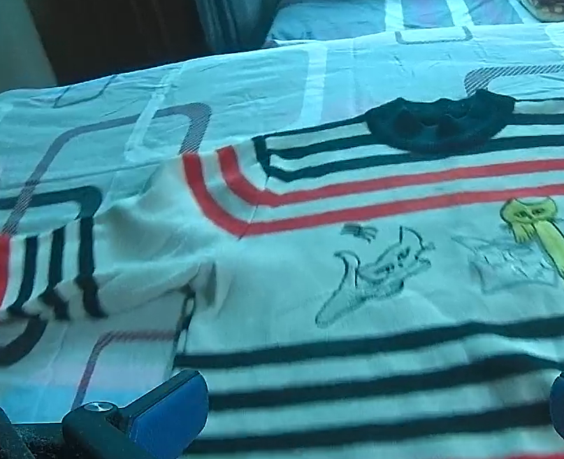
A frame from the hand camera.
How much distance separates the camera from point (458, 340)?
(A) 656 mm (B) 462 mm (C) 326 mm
C
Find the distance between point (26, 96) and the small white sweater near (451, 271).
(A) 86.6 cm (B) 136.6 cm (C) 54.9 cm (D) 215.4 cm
A
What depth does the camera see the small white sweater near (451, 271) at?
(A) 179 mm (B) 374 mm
B
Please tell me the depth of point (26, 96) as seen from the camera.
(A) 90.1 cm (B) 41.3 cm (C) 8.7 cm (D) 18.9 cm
A
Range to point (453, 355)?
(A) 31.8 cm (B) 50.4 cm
A
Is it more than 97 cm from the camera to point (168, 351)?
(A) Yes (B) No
B
